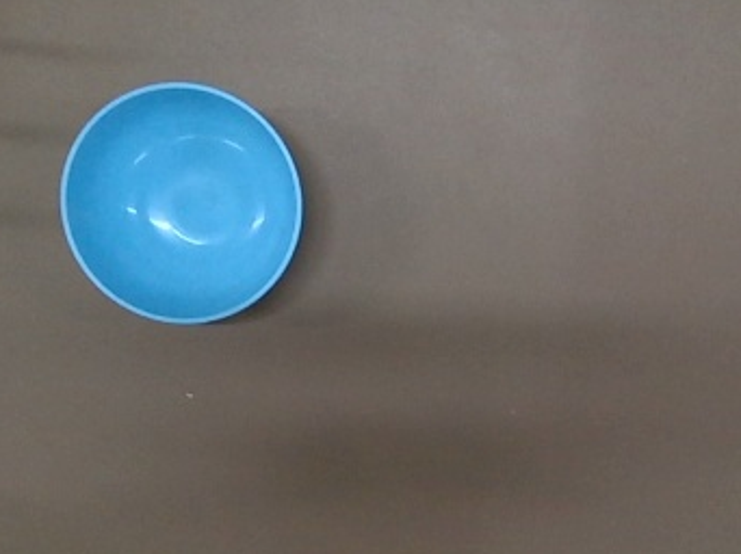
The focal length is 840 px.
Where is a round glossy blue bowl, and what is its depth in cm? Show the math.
Position in the image: (178, 180)
Edge pixels: (95, 116), (268, 289)
Size in the image = √((268 − 95)² + (289 − 116)²) = 245 px
Actual size ≈ 13.5 cm
Distance from the camera = focal length × actual size / size in the image = 840 × 13.5 / 245 = 46.3 cm
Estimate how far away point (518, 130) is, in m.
0.52
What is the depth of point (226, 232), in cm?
50.9
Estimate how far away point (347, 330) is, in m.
0.53
